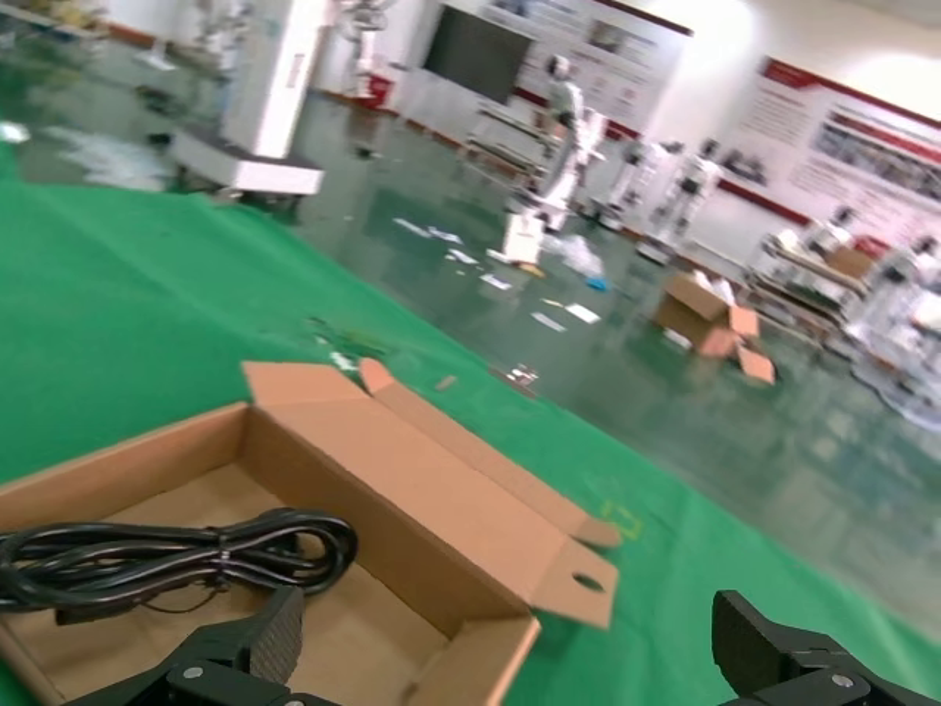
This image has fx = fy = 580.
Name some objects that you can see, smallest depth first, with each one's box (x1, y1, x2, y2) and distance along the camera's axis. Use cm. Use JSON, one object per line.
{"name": "black coiled cable", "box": [0, 509, 357, 622], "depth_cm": 23.1}
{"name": "open cardboard box", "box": [0, 362, 618, 706], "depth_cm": 36.0}
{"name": "open cardboard box", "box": [653, 274, 775, 382], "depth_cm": 368.9}
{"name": "white robot", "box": [845, 235, 940, 341], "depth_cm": 456.5}
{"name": "white wall poster", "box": [722, 59, 941, 246], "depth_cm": 491.2}
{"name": "white robot", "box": [503, 56, 607, 266], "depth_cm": 513.1}
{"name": "white robot", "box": [651, 140, 723, 243], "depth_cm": 519.1}
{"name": "white wall poster", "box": [481, 0, 693, 132], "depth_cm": 526.3}
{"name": "white robot", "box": [591, 137, 684, 231], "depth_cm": 536.3}
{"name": "black display screen", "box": [422, 6, 532, 103], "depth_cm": 543.9}

